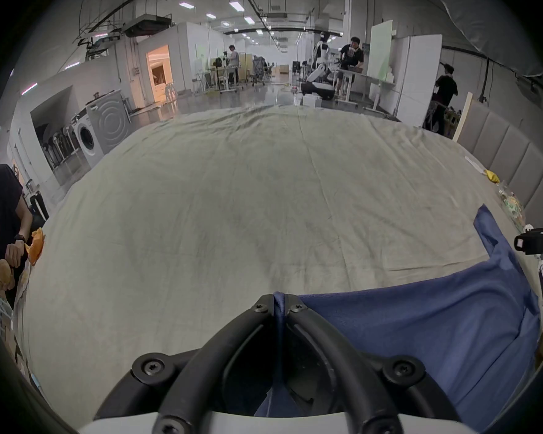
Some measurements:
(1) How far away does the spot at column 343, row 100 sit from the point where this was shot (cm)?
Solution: Approx. 298.8cm
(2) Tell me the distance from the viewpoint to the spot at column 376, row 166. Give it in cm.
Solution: Approx. 34.9cm
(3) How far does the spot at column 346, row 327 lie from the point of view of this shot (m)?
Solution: Approx. 0.124m
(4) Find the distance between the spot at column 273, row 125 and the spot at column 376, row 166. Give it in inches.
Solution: Approx. 13.3in
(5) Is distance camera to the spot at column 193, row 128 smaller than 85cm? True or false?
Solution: True
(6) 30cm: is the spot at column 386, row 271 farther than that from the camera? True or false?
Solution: False
